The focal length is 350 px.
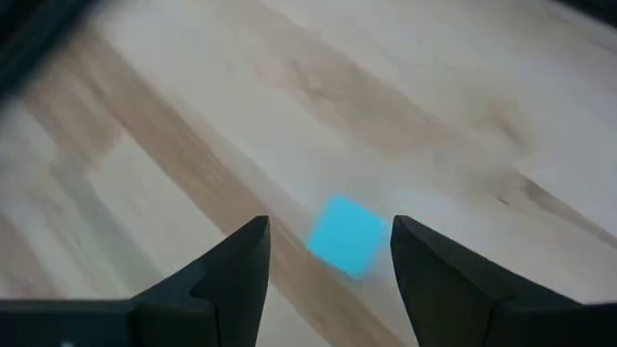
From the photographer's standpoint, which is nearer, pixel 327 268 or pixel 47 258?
pixel 327 268

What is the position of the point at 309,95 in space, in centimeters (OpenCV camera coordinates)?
(0.0, -5.1, 22.8)

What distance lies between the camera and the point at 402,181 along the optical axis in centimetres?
20.3

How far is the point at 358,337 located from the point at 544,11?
21.8 centimetres

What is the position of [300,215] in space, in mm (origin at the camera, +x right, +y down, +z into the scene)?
(-5, 25, 209)

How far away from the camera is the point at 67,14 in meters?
0.275

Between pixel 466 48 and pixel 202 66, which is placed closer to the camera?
pixel 466 48

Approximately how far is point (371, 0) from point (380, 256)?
168mm

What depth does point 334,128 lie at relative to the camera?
0.219 meters

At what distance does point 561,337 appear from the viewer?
0.154ft

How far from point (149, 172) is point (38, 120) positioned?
117 millimetres

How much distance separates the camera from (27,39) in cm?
26.9

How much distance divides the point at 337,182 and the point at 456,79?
0.309ft

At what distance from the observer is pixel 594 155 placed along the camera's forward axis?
0.187 metres

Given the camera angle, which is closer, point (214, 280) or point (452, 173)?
point (214, 280)

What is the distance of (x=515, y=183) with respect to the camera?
0.191 m

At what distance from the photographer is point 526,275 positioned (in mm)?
179

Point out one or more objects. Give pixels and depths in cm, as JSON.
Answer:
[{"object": "cyan cube", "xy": [348, 236], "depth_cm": 17.1}]
